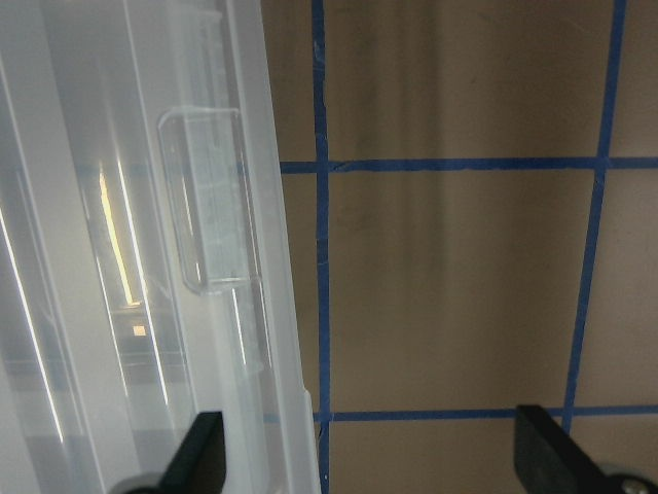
Query: how far is the spot at 307,196 from the spot at 378,131 in real life
Report lengths in centimeters. Answer in JSON.
Result: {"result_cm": 8.0}
Query: Could you estimate how far the spot at 453,174 is from the camera in centimeters? Answer in JSON.
Result: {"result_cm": 40.5}
Query: camera to the spot at 307,196 distance pls
Report lengths in centimeters. Answer in JSON.
Result: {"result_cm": 40.7}
Query: What's the distance to the spot at 378,131 from the camera position in centimeters? Answer in JSON.
Result: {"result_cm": 39.5}
Query: Checking: how far is the spot at 574,222 from my camera right now in centimeters? Answer in JSON.
Result: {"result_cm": 41.7}
Query: How far back from the lens is the spot at 637,159 in centimeters? Answer in JSON.
Result: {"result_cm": 40.4}
Query: So how far away from us is the spot at 515,82 in this picture in centimeters? Answer in JSON.
Result: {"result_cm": 38.6}
Query: If I drew a straight line from the spot at 515,82 to the spot at 637,159, how long would it be in centimeters? Answer in JSON.
Result: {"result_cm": 12.6}
